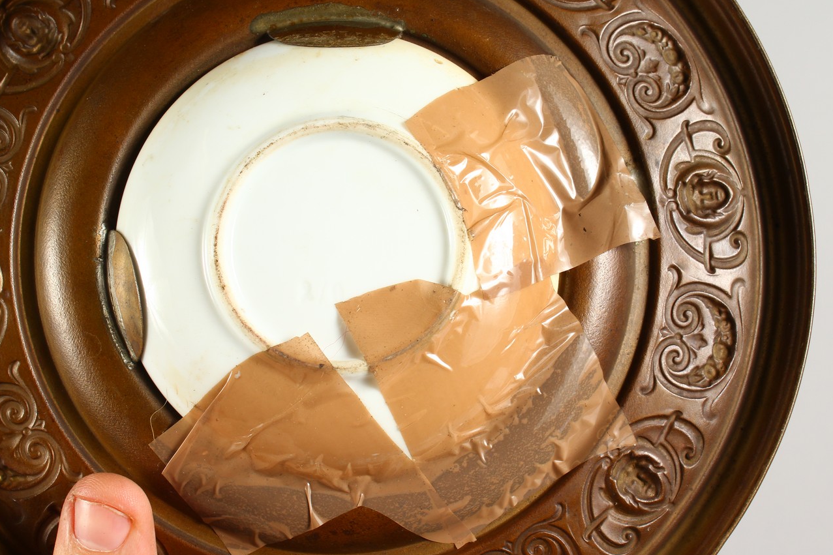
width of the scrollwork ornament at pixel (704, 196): 0.8 in
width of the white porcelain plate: 4.2 in
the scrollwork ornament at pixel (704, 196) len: 1.6 in
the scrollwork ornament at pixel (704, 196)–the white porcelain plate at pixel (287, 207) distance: 4.4 in
